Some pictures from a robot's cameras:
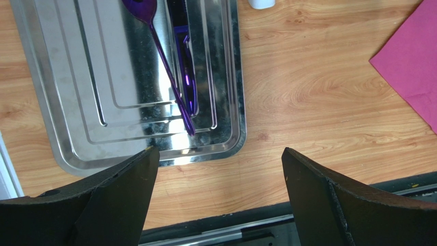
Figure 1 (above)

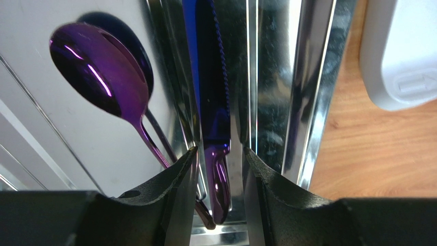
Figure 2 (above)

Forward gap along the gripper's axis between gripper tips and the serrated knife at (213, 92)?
1.8cm.
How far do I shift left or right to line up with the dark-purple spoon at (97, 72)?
Left by 5.6cm.
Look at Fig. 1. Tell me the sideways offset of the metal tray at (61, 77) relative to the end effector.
Left by 20.4cm.
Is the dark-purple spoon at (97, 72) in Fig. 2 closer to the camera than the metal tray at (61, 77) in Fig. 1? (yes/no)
Yes.
